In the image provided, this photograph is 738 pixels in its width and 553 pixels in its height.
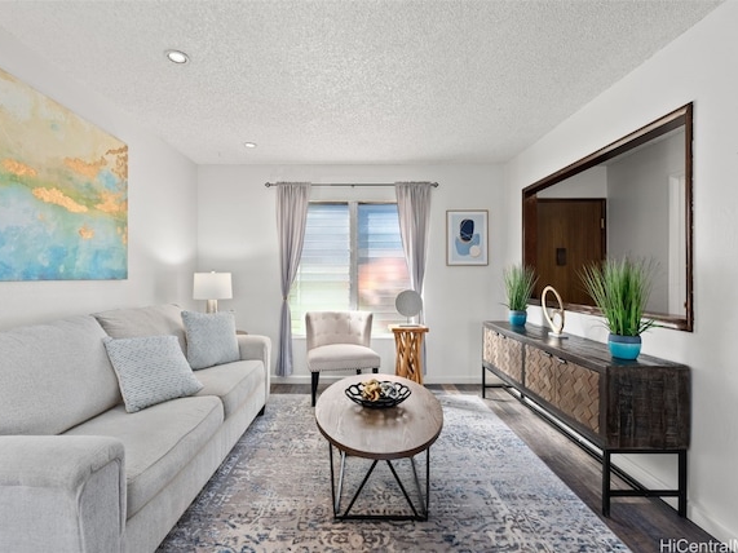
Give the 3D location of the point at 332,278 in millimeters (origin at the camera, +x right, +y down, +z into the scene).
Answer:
(-444, 22, 4116)

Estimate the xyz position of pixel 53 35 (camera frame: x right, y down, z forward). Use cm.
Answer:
(-171, -130, 179)

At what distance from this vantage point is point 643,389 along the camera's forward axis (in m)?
1.85

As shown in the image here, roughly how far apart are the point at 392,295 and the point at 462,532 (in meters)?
2.66

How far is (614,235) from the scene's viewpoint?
381 cm

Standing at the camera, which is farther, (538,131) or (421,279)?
(421,279)

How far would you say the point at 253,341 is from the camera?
9.85ft

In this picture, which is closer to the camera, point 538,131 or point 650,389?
point 650,389

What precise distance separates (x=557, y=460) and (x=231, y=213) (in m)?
3.85

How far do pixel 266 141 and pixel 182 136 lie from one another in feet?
2.50

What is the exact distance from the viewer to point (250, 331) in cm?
401

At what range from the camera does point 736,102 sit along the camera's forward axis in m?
1.67

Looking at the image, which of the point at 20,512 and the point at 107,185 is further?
the point at 107,185

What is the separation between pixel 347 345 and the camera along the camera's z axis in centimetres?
363

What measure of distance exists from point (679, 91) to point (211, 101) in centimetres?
290

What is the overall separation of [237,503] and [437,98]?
2.88 m

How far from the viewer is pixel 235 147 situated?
3.44m

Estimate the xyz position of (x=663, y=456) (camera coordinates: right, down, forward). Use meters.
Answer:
(1.64, 1.01, 2.02)

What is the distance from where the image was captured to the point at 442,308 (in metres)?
4.11

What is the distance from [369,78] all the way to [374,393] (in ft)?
6.48

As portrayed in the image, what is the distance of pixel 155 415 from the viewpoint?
1739 mm

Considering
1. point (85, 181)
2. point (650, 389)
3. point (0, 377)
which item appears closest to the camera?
point (0, 377)

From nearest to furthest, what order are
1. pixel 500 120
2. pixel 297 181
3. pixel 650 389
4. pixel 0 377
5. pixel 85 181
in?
pixel 0 377 → pixel 650 389 → pixel 85 181 → pixel 500 120 → pixel 297 181
